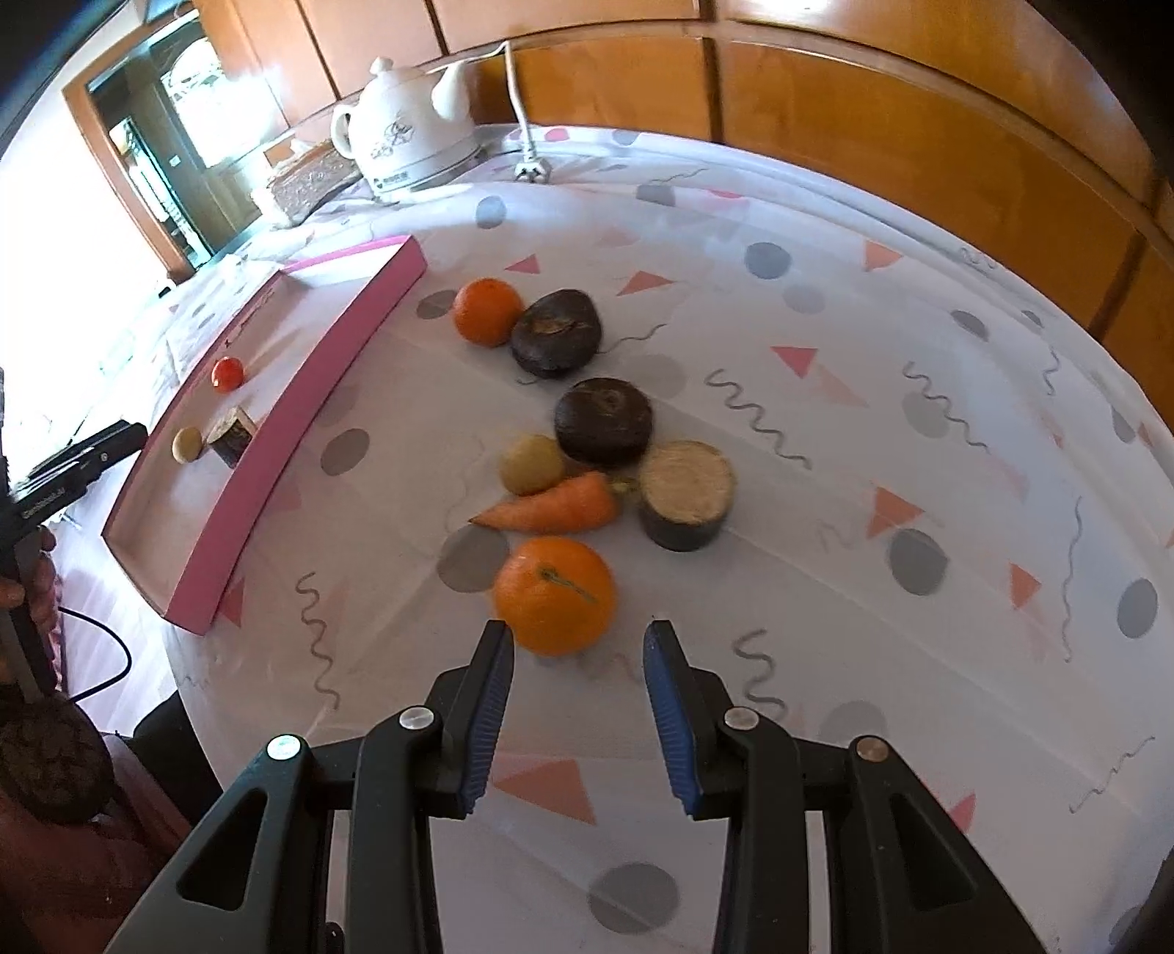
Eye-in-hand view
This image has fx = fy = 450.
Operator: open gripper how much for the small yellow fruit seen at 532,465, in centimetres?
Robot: 2.7 centimetres.
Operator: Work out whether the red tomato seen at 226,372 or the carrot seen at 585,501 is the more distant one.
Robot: The red tomato.
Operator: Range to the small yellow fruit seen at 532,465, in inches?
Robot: 7.0 inches.
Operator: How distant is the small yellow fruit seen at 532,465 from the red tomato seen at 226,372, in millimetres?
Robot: 288 millimetres.
